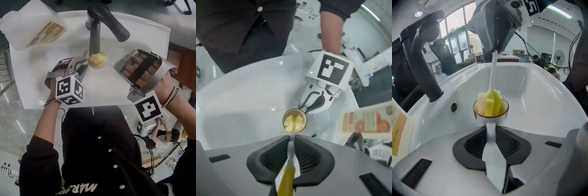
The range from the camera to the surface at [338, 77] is 0.126 m.
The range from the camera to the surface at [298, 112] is 0.200 m.
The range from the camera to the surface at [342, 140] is 0.215 m.
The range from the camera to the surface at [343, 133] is 0.200 m.
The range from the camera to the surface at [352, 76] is 0.666 m.
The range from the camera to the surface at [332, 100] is 0.182 m.
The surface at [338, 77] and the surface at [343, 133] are 0.205 m apart.
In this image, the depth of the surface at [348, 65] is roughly 0.107 m.
